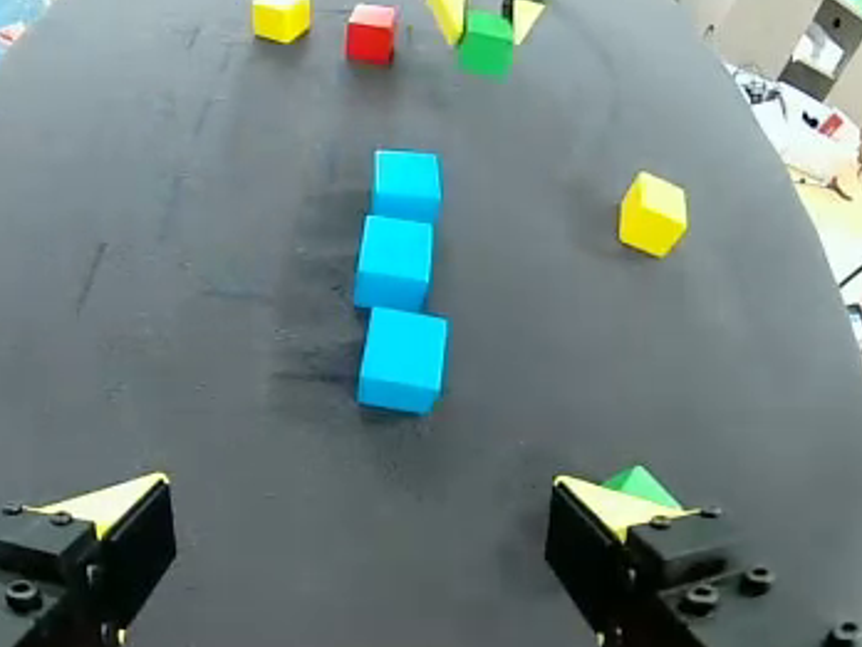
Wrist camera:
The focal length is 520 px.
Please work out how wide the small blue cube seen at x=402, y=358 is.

Approx. 3.2 centimeters.

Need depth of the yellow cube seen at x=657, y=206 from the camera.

Approx. 24.4 centimeters.

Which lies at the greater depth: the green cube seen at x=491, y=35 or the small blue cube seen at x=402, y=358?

The green cube.

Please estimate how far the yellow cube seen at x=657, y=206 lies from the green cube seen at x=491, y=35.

Approx. 13.6 centimeters.

